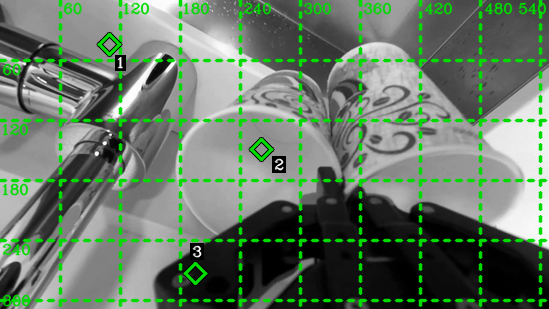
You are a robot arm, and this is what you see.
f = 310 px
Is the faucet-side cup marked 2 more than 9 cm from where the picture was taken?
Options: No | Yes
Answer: Yes
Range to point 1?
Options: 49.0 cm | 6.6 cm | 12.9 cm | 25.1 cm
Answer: 25.1 cm
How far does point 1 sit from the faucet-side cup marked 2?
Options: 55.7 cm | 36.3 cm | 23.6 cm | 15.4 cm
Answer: 15.4 cm
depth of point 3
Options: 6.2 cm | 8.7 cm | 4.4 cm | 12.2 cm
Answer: 8.7 cm
